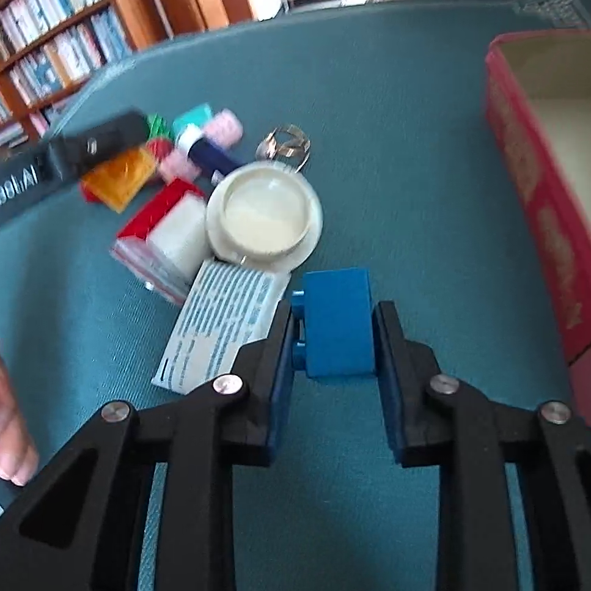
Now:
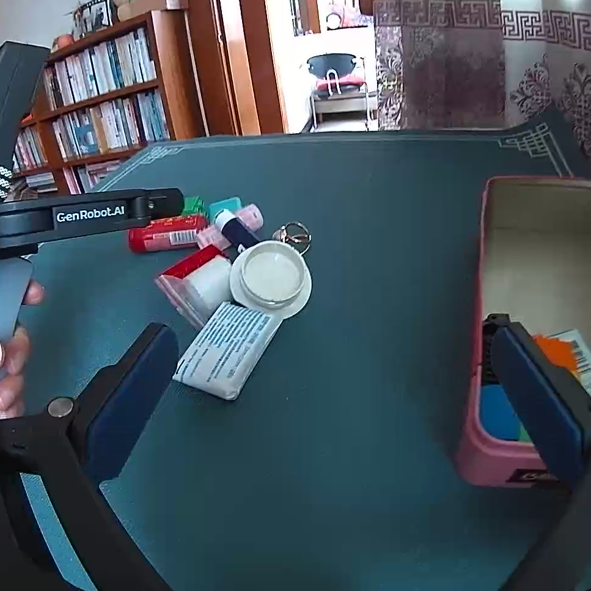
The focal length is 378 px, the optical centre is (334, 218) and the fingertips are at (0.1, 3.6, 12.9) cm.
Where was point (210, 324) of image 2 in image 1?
[192, 299]
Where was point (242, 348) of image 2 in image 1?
[240, 334]
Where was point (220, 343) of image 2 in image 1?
[210, 329]
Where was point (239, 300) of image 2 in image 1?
[224, 256]
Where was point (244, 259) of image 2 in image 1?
[220, 198]
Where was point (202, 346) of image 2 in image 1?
[187, 336]
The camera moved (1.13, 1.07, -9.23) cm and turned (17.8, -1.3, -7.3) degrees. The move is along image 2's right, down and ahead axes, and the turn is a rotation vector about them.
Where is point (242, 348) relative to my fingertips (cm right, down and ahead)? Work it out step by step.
In image 1: (240, 334)
Lens distortion: small
Corrected for the turn = (240, 334) rotated by (-17.8, 1.3, 7.3) degrees = (211, 464)
Shift in y = 464 − 348 = 116 px
Pixels from centre = 464 − 218 = 246 px
Depth = (focal length × move down − pixels from centre × move ahead) / shift = (378 × 1.07 − 246 × (-9.23)) / 116 = (404.46 − (-2270.58)) / 116 = 2675.04 / 116 = 23.1 cm
Right of the camera ≈ -6.0 cm
Down from the camera ≈ 8.4 cm
From the fingertips = (right, down, depth) − fingertips = (-6.0, 8.4, 23.1) − (0.1, 3.6, 12.9) = (-6.1, 4.8, 10.2) cm
Between the fingers? no
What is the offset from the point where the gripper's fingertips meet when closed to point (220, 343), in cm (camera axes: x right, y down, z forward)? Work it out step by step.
In image 1: (210, 329)
Lens distortion: large, but it has little effect on this depth
Corrected for the turn = (210, 329) rotated by (-17.8, 1.3, 7.3) degrees = (179, 452)
Shift in y = 452 − 343 = 109 px
Pixels from centre = 452 − 218 = 234 px
Depth = (focal length × move down − pixels from centre × move ahead) / shift = (378 × 1.07 − 234 × (-9.23)) / 109 = (404.46 − (-2159.82)) / 109 = 2564.28 / 109 = 23.5 cm
Right of the camera ≈ -7.6 cm
Down from the camera ≈ 8.4 cm
From the fingertips = (right, down, depth) − fingertips = (-7.6, 8.4, 23.5) − (0.1, 3.6, 12.9) = (-7.7, 4.8, 10.6) cm
Between the fingers? no
